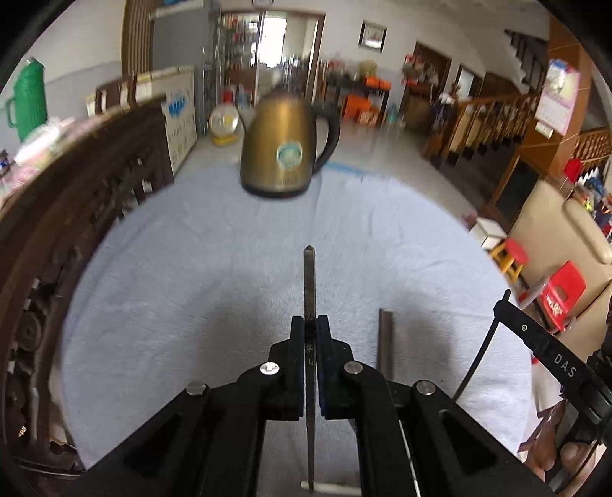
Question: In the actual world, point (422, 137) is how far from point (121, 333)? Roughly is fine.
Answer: 4.98 m

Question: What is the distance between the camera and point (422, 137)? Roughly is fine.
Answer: 3.71 m

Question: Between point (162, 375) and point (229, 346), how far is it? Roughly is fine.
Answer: 0.10 m

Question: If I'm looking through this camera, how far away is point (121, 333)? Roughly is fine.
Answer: 0.24 m

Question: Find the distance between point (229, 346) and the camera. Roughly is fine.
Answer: 0.26 m

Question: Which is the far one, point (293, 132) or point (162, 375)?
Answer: Point (293, 132)

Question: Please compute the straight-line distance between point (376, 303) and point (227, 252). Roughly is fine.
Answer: 0.25 m

